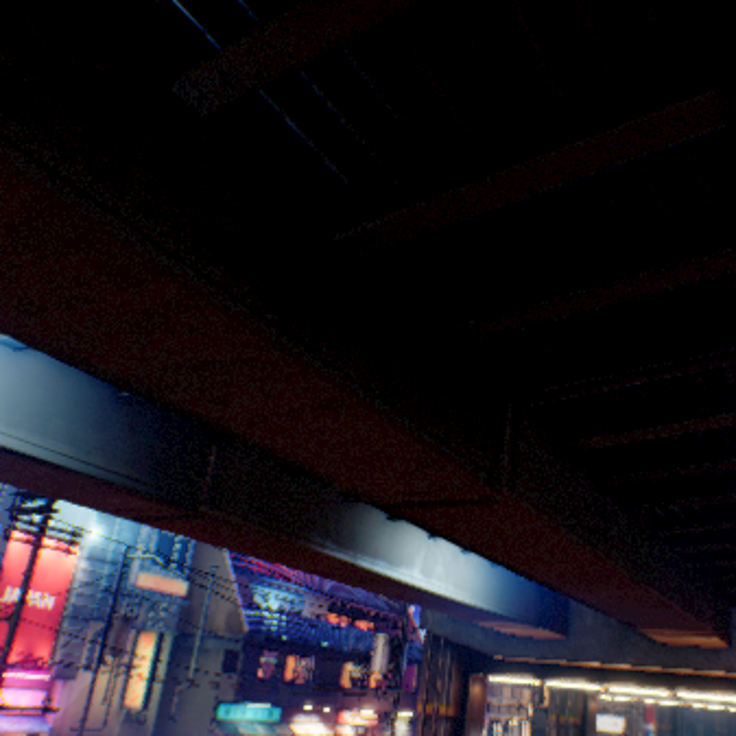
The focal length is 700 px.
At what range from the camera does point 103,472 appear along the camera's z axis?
10331 millimetres

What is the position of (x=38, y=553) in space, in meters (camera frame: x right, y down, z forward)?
(-8.07, 4.78, 17.97)

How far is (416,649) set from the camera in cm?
4547

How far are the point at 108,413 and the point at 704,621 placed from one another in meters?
15.7

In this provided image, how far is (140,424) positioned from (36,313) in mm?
5491

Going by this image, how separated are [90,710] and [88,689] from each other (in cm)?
310

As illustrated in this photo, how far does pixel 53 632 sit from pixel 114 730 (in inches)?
219

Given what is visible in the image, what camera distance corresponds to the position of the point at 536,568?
40.7ft

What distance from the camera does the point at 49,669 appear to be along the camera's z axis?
28681 millimetres

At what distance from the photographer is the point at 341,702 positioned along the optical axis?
3792 cm

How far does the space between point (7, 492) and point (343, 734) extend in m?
22.8

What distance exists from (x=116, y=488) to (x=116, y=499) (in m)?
0.79

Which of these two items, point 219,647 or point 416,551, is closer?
point 416,551

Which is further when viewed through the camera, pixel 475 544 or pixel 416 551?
pixel 416 551

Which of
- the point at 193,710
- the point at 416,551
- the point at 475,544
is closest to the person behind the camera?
the point at 475,544

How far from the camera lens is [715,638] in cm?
1887

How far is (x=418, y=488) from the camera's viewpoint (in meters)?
8.58

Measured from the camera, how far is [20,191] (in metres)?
4.32

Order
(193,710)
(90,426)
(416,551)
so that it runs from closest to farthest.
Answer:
1. (90,426)
2. (416,551)
3. (193,710)

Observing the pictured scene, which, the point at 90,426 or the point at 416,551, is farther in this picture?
the point at 416,551

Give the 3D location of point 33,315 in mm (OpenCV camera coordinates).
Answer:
(-2481, -327, 5752)

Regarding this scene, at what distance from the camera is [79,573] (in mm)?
30488

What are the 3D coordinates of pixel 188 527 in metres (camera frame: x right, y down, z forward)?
(-3.17, 2.99, 12.82)
